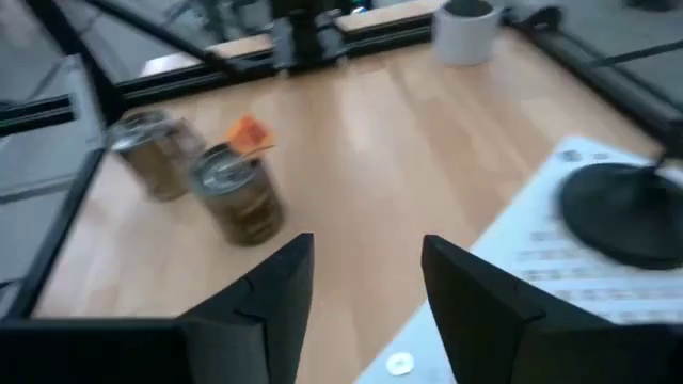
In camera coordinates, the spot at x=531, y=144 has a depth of 42.0 cm.
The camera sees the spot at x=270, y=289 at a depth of 6.8 cm.
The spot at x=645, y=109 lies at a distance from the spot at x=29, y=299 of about 73.5 cm.
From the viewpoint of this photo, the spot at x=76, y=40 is 52.6 cm away.
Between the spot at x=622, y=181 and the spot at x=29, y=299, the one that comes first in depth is the spot at x=622, y=181.
